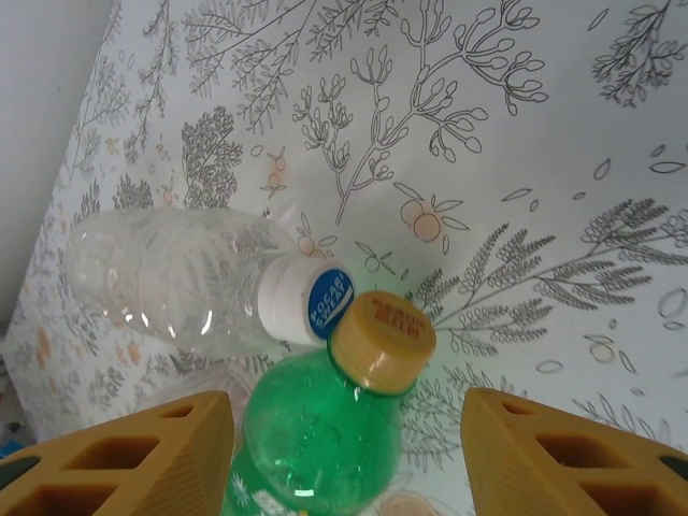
**Question:** Depth reading at the green bottle at x=312, y=441? Measure in m. Just the number.
**Answer:** 0.136

**Question:** Is the yellow cap at x=382, y=339 to your left, gripper-wise?
**Answer:** No

**Question:** Left or right: which way must the jaws travel to line up with the green bottle at x=312, y=441?
**Answer:** left

**Question:** I want to know how far the yellow cap at x=382, y=339 is from the camera. Measure in m. Just the number.
**Answer:** 0.123

**Question:** camera view, up or down, to get the fingers pointed at the green bottle at x=312, y=441
**Answer:** down

